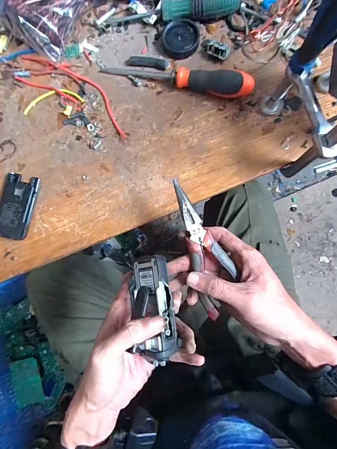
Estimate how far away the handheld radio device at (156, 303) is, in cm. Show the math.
Edge pixels: (153, 255), (156, 366)
Actual size parallel to the image plane ≈ 11.3 cm
Size in pixels = √((156 − 153)² + (366 − 255)²) = 111 px
Focal length ≈ 260 px
Distance from the camera = focal length × actual size ÷ size in pixels = 260 × 11.3 ÷ 111 = 26.5 cm
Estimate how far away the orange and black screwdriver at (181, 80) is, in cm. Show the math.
Edge pixels: (101, 72), (254, 79)
Actual size parallel to the image plane ≈ 20.9 cm
Size in pixels = √((254 − 101)² + (79 − 72)²) = 153 px
Distance from the camera = focal length × actual size ÷ size in pixels = 260 × 20.9 ÷ 153 = 35.5 cm
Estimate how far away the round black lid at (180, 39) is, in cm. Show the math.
Edge pixels: (180, 19), (180, 60)
Actual size parallel to the image plane ≈ 5.9 cm
Size in pixels = 60 − 19 = 41 px
Distance from the camera = focal length × actual size ÷ size in pixels = 260 × 5.9 ÷ 41 = 37.4 cm
